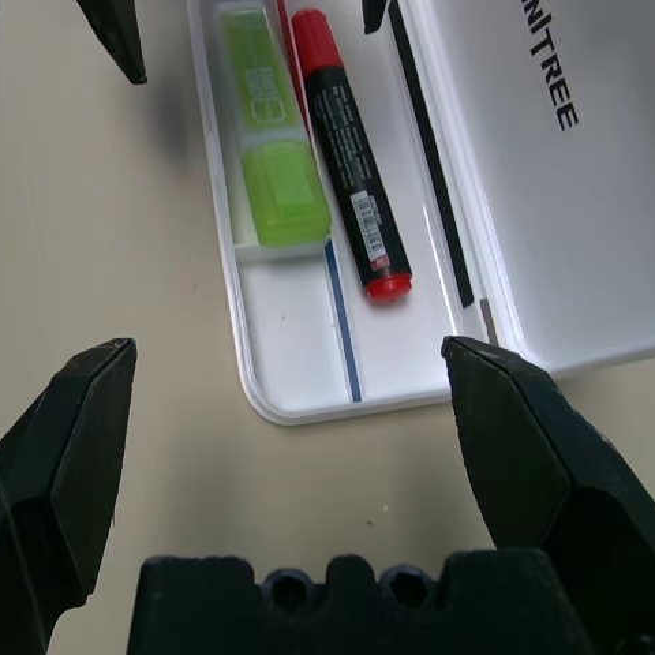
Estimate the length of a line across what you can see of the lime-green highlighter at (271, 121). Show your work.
Physical span ≈ 2.4 cm
Endpoints: (236, 130), (301, 115)
Apparent span = √((301 - 236)² + (130 - 115)²) = 67 px
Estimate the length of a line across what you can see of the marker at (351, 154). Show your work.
Physical span ≈ 1.7 cm
Endpoints: (327, 163), (371, 148)
Apparent span = √((371 - 327)² + (163 - 148)²) = 46 px
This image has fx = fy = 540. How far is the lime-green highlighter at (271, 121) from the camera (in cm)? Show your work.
Distance from the camera = focal length × physical span / apparent span = 540 × 2.4 / 67 = 19.3 cm
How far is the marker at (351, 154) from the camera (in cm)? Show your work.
Distance from the camera = focal length × physical span / apparent span = 540 × 1.7 / 46 = 20.0 cm
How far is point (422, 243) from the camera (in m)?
0.20
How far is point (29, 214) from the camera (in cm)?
20.2
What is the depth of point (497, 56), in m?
0.18
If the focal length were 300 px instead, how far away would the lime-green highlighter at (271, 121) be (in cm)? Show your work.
Distance from the camera = focal length × physical span / apparent span = 300 × 2.4 / 67 = 10.7 cm
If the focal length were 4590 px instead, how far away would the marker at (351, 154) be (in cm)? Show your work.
Distance from the camera = focal length × physical span / apparent span = 4590 × 1.7 / 46 = 169.6 cm
